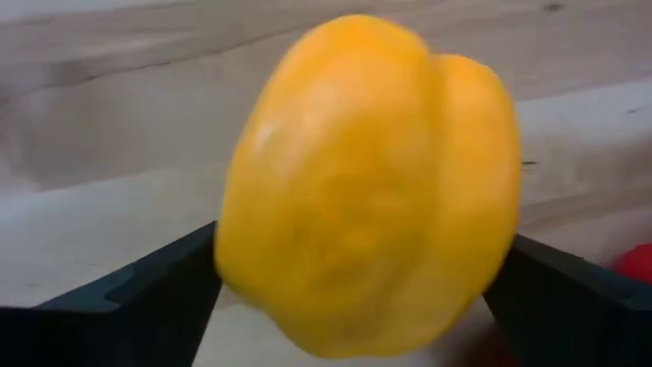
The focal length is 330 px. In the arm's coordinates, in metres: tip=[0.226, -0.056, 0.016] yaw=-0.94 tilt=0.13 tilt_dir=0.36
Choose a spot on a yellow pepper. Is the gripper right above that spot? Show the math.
Yellow pepper: pixel (370, 209)
Going straight down, the gripper lands at: (357, 239)
Error right in the picture ~ -0.002 m
Error up in the picture ~ 0.021 m
Picture right, in the arm's axes = (cos(yaw), sin(yaw)) = (cos(-0.94), sin(-0.94)) = (0.590, -0.808)
Picture up, in the arm's axes = (-sin(yaw), cos(yaw)) = (0.808, 0.590)
Move = error right * picture right + error up * picture up = -0.002 * (0.590, -0.808) + 0.021 * (0.808, 0.590) = (0.016, 0.014) m
Target = tip + move = (0.226, -0.056) + (0.016, 0.014) = (0.242, -0.042) m
Distance to move = sqrt(0.016**2 + 0.014**2) = 0.021 m
Lined up (within 0.02 m)? 0.021 >= 0.02, so no
